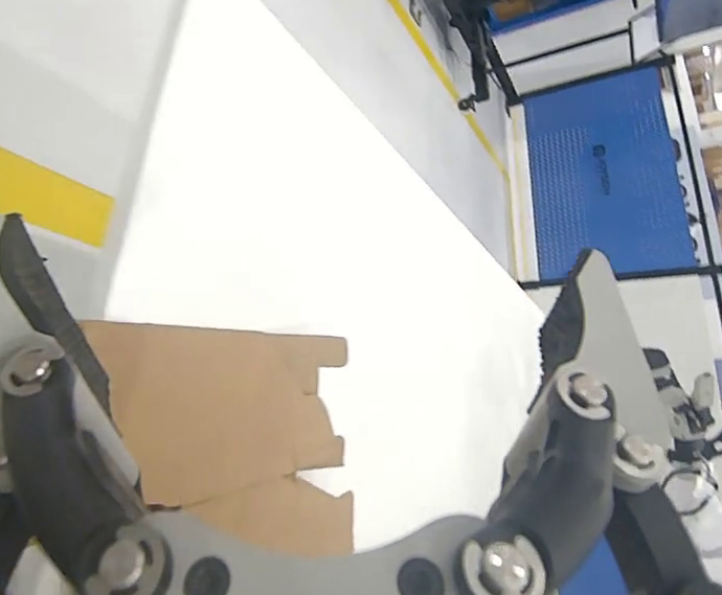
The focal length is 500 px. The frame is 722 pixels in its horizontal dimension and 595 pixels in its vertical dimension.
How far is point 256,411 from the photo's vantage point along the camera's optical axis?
0.262 metres

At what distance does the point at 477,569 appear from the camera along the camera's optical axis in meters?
0.063

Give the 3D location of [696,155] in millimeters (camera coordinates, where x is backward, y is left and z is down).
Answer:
(-3314, -2223, -935)

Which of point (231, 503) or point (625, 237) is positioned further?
point (625, 237)

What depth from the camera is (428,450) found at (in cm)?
50.0

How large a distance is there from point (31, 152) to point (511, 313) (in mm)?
826

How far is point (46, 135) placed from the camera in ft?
2.509

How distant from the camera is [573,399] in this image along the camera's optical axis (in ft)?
0.299

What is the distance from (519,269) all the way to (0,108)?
3.429 m

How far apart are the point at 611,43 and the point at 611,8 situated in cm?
29.9

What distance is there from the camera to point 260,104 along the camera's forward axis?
0.281 metres

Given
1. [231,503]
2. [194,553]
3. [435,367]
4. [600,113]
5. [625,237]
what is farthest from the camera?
[600,113]

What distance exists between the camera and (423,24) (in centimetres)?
245.7

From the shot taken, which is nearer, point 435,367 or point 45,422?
point 45,422

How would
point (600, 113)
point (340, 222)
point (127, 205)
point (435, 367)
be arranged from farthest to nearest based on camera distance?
point (600, 113), point (435, 367), point (340, 222), point (127, 205)

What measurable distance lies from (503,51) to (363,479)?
3853 mm

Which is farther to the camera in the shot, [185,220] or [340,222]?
[340,222]

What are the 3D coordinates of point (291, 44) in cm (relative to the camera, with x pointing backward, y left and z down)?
(-31.5, 4.6, -16.9)

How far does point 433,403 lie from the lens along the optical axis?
516 mm

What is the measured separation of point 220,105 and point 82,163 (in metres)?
0.710

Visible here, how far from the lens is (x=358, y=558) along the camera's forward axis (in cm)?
6.5

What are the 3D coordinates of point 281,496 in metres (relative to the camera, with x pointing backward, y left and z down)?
(-0.276, 0.042, 0.104)

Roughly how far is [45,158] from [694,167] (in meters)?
3.750
